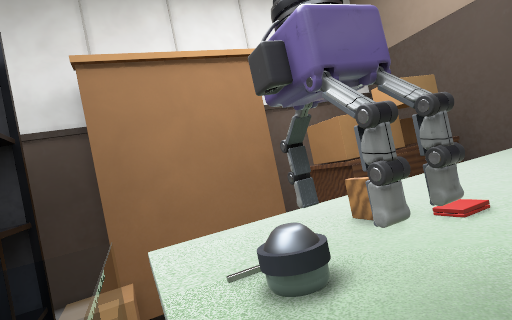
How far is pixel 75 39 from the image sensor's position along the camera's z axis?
241.6 cm

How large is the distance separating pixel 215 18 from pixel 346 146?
1813mm

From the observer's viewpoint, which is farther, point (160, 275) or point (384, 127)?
point (160, 275)

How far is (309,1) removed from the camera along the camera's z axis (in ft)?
0.795

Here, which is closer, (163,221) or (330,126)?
(330,126)

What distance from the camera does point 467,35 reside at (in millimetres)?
2493

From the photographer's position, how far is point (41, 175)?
2.243 m

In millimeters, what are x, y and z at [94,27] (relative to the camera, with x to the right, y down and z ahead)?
(-1317, -1081, 2478)

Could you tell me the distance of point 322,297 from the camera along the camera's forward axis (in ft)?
1.513

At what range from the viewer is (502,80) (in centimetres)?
232.8

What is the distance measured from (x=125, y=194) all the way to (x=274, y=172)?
1209mm

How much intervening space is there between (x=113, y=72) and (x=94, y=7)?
71.2cm

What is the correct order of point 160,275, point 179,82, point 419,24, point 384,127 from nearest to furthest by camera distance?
point 384,127
point 160,275
point 179,82
point 419,24

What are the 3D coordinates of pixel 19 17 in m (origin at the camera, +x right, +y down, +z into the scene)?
(-1.779, -1.072, 2.285)

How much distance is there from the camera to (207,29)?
9.355 ft

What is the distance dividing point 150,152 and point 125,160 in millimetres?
183

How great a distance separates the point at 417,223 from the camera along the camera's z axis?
2.414 feet

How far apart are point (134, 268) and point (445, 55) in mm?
3097

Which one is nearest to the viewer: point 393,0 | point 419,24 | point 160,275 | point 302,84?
point 302,84

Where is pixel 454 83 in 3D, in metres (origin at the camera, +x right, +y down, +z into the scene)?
(1.734, -0.668, 2.655)

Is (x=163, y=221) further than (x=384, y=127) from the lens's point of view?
Yes

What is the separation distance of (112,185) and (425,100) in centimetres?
227.8

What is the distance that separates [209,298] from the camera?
54.4 cm
